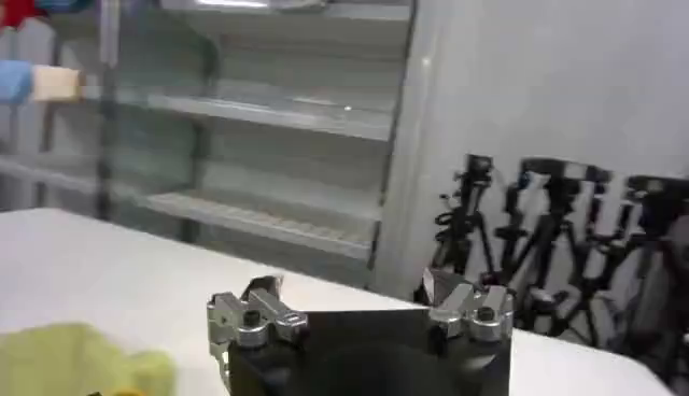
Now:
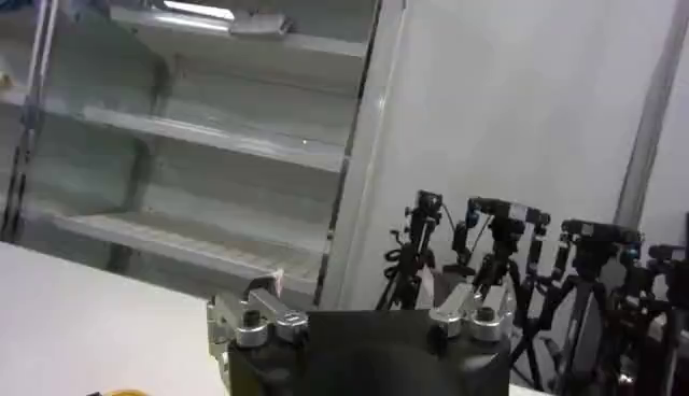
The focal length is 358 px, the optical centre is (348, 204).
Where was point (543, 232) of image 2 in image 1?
[603, 191]
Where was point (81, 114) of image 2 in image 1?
[146, 102]
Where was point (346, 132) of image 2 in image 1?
[392, 99]
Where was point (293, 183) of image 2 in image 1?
[341, 153]
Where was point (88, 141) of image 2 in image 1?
[154, 126]
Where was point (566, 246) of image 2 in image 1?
[630, 204]
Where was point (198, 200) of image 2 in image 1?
[254, 174]
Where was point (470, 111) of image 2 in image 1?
[522, 65]
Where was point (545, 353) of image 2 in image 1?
[603, 313]
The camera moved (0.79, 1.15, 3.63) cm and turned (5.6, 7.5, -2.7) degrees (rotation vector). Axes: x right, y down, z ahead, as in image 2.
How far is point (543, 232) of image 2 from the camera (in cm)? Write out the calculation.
Same point in image 1: (603, 191)
Lens distortion: small
Corrected for the turn = (603, 191) rotated by (-5.6, -7.5, 2.7) degrees = (538, 236)
Disparity in x = 538 - 543 = -5 px, too small to triangulate
Depth by eye: about 117.3 cm
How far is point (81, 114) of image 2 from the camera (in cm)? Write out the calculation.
Same point in image 1: (146, 102)
Lens distortion: small
Corrected for the turn = (146, 102) rotated by (-5.6, -7.5, 2.7) degrees = (90, 121)
Disparity in x = 90 - 81 = 9 px, too small to triangulate
Depth by eye: about 117.0 cm
